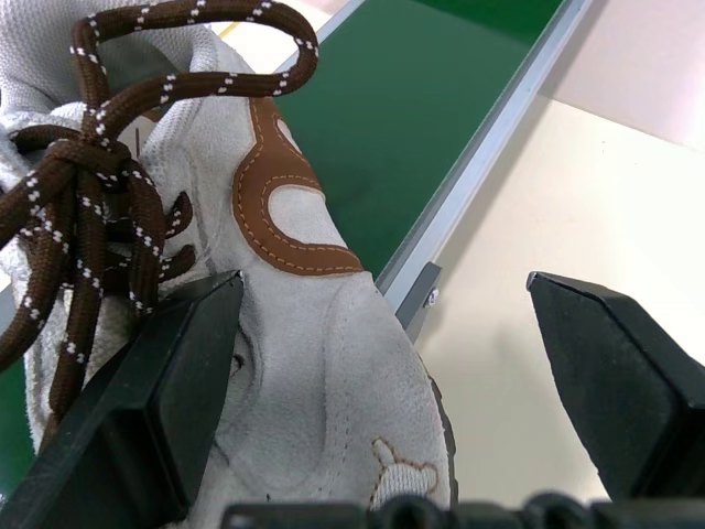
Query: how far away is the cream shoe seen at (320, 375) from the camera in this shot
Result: about 9.5 cm
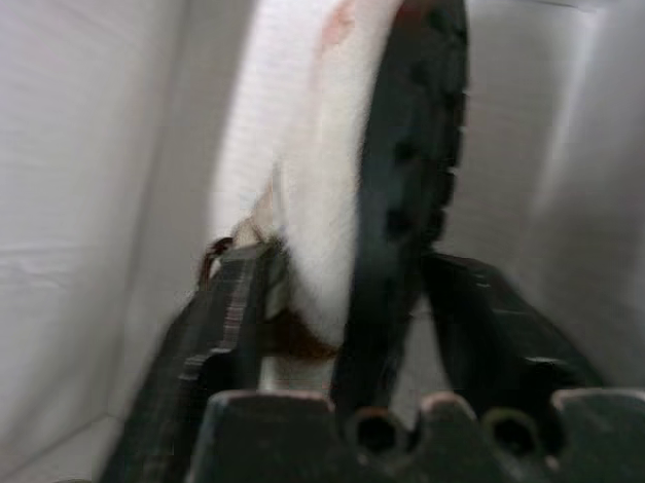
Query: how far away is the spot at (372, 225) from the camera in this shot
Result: about 7.9 cm
